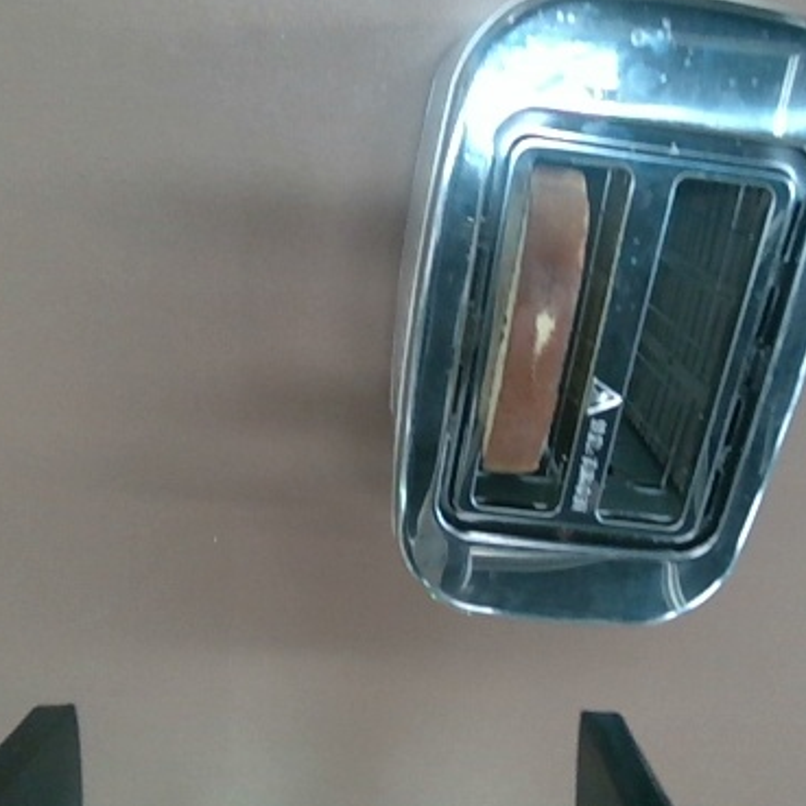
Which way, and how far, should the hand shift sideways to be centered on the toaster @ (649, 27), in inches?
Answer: Maybe 3.9 in right.
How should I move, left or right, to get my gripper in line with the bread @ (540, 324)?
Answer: Right, no doubt.
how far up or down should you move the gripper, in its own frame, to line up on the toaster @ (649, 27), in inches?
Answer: Shift 7.0 in up.
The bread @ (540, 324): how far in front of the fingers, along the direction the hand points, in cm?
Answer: Approximately 11.4 cm.
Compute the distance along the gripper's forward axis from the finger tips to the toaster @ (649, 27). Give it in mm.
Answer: Still 140 mm.
